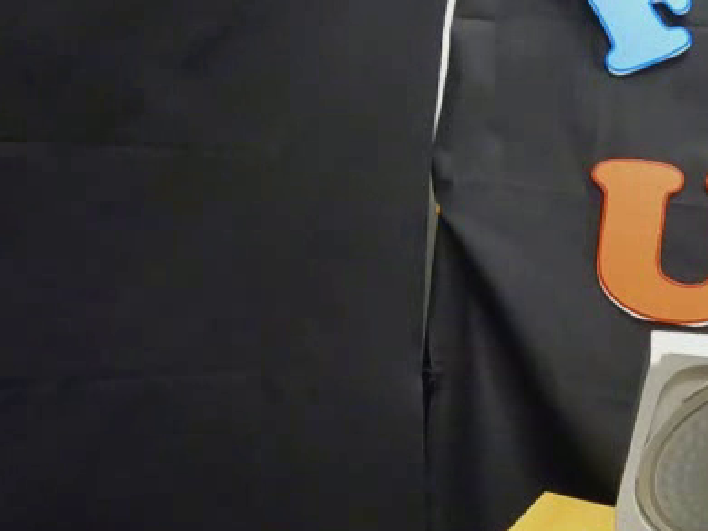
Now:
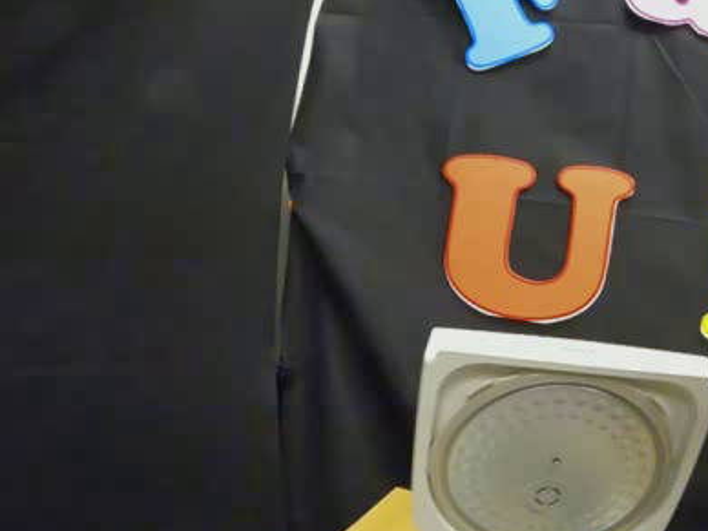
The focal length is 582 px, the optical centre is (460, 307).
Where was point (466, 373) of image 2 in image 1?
[687, 374]
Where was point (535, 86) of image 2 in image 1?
[677, 90]
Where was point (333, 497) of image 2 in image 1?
[479, 501]
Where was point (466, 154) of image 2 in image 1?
[613, 158]
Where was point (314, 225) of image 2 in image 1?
[463, 230]
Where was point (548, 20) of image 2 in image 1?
[684, 25]
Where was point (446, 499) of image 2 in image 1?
[649, 498]
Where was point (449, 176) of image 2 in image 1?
[598, 180]
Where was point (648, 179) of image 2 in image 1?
out of view
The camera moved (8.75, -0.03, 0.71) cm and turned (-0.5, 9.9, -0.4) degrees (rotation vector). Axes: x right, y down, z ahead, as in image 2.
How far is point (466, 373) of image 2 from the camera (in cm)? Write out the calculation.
In image 1: (687, 374)
Lens distortion: too large to triangulate
Estimated depth ~ 41.0 cm
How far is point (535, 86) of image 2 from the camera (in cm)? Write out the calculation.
In image 1: (677, 90)
Lens distortion: too large to triangulate
Estimated depth ~ 92.0 cm
